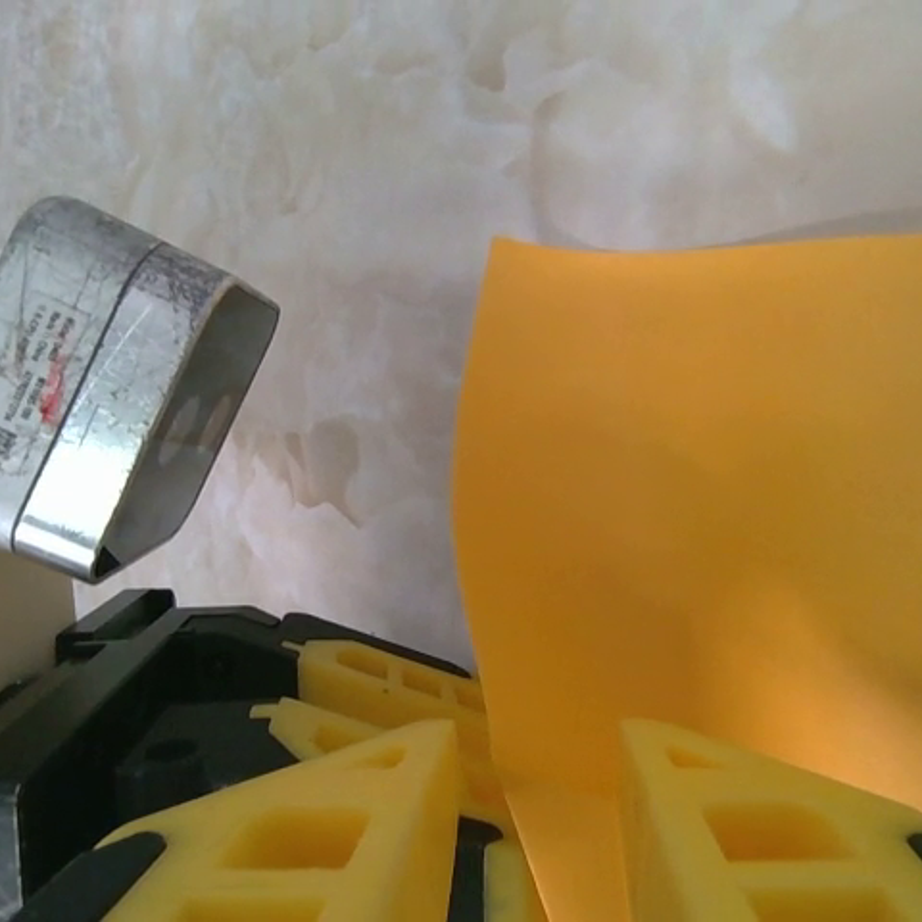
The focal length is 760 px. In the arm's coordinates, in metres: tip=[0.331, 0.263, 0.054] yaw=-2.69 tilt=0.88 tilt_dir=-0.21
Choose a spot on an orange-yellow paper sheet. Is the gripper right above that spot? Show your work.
Orange-yellow paper sheet: at (740, 471)
Where the gripper would land: (721, 689)
Error right in the picture ≈ 0.004 m
Error up in the picture ≈ 0.036 m
Picture right, in the arm's axes = (cos(yaw), sin(yaw)) = (cos(-2.69), sin(-2.69)) = (-0.900, -0.436)
Picture up, in the arm's axes = (-sin(yaw), cos(yaw)) = (0.436, -0.900)
Move = error right × picture right + error up × picture up = 0.004 × (-0.900, -0.436) + 0.036 × (0.436, -0.900) = (0.012, -0.034) m
Goal = tip + move = (0.331, 0.263) + (0.012, -0.034) = (0.343, 0.229) m
Distance to move = √(0.012² + (-0.034)²) = 0.036 m
Lined up (within 0.02 m)? 0.036 ≥ 0.02, so no
